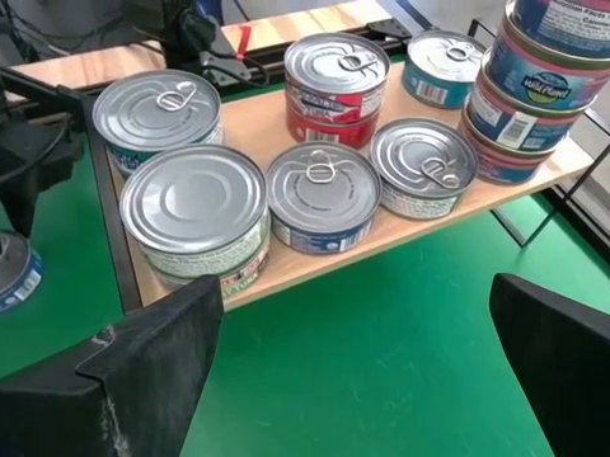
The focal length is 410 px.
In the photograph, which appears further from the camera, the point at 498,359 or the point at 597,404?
the point at 498,359

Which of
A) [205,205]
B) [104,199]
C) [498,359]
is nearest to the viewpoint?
[205,205]

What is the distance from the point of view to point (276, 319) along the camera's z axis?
430mm

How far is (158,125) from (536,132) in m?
0.268

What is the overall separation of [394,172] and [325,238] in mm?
76

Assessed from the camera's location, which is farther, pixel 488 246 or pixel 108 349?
pixel 488 246

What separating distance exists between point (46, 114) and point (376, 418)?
547mm

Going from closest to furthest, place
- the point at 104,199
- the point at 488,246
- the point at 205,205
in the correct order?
the point at 205,205 → the point at 104,199 → the point at 488,246

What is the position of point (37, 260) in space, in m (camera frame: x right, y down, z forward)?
(-0.280, 0.034, 0.445)

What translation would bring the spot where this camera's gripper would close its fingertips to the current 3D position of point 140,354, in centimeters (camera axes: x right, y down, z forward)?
(-4.3, 0.3, -4.0)

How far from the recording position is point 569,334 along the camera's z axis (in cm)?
7.5

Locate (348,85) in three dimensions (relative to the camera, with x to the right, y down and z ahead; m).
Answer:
(0.034, -0.109, 0.314)

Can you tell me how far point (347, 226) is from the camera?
0.280 m

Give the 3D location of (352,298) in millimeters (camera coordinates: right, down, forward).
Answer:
(52, 76, 444)

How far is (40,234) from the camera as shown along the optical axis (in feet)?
1.593

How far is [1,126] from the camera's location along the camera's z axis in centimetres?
36.7

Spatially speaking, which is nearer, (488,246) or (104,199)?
(104,199)

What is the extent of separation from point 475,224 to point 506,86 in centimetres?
25.4

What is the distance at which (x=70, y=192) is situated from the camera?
1.714 ft

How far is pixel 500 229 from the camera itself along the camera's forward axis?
499mm

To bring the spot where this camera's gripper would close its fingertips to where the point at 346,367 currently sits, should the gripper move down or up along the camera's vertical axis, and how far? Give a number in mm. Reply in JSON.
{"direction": "down", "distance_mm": 118}

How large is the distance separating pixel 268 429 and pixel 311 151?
24.7 cm

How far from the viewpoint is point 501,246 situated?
48.3 cm

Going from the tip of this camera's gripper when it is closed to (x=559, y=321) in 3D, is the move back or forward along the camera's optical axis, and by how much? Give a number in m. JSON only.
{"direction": "back", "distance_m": 0.031}

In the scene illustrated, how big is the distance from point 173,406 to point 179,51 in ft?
1.790

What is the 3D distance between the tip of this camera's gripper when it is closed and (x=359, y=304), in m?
0.341

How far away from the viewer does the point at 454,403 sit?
1.253ft
